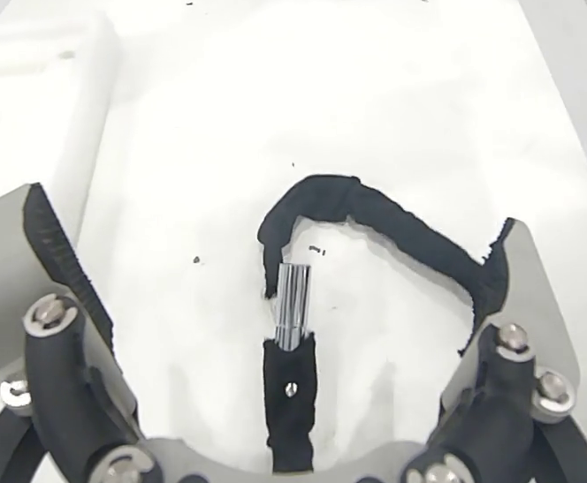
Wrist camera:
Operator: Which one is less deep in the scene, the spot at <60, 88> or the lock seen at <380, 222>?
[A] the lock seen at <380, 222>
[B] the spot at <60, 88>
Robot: A
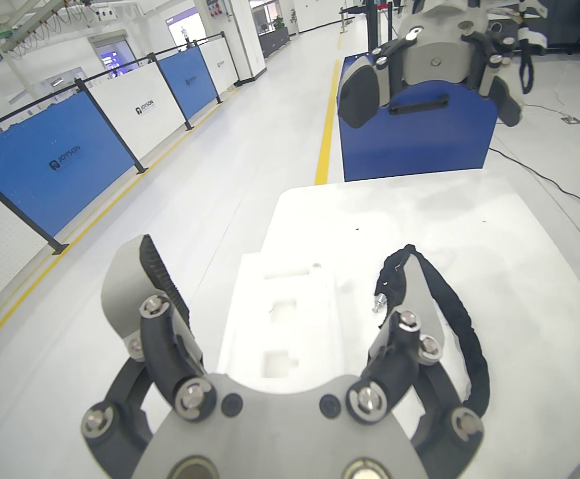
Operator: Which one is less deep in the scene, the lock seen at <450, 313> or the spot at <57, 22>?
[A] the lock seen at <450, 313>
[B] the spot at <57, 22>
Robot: A
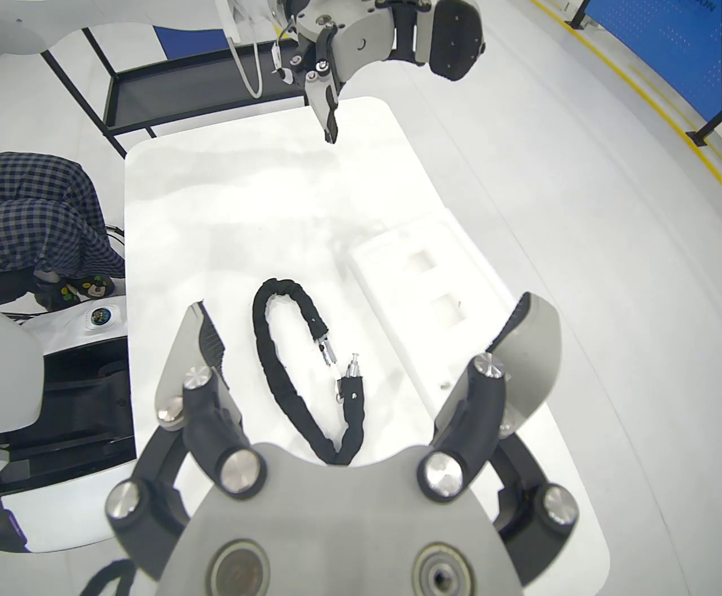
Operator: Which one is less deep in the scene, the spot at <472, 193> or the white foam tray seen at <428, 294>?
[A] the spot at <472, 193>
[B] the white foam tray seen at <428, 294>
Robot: B
